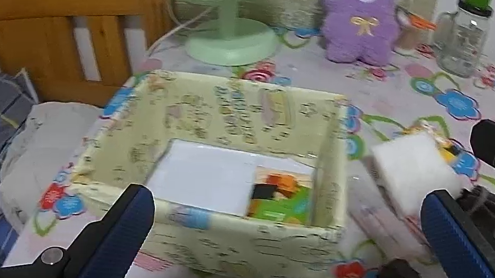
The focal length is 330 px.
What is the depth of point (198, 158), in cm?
31.8
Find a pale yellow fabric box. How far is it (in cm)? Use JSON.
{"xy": [228, 127], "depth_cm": 31.1}
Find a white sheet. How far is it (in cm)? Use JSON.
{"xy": [207, 175], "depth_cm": 30.2}
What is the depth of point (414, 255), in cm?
24.5
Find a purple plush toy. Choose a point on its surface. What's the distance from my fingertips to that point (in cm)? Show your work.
Where the fingertips would meet: at (283, 177), depth ≈ 13.1 cm
Purple plush toy: at (361, 5), depth ≈ 50.0 cm
Forward = object depth - fingertip depth = 50.0 - 13.1 = 36.9 cm
Right of the fingertips ≈ 12.6 cm
Down from the fingertips ≈ -17.5 cm
Total distance = √(forward² + right² + down²) = √(36.9² + 12.6² + (-17.5)²) = 42.7 cm
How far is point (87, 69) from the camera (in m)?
0.715
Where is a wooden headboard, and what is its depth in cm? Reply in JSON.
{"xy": [54, 27], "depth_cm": 63.4}
